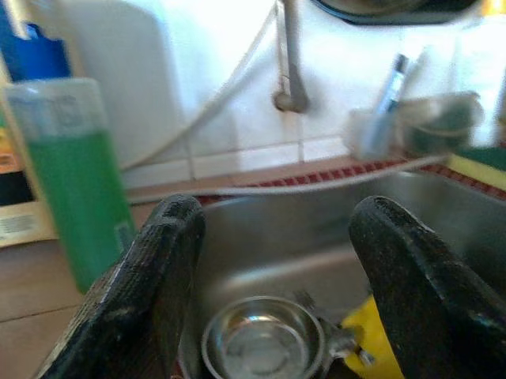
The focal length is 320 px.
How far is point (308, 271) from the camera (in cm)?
50.0
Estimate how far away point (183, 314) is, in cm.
8.1
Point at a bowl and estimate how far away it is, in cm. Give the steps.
Location: (264, 347)
Edge pixels: (202, 337), (324, 337)
Size in the image = 324 − 202 = 122 px
Real size ≈ 14.3 cm
Depth = focal length × real size / size in the image = 320 × 14.3 / 122 = 37.5 cm
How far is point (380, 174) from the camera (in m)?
0.483
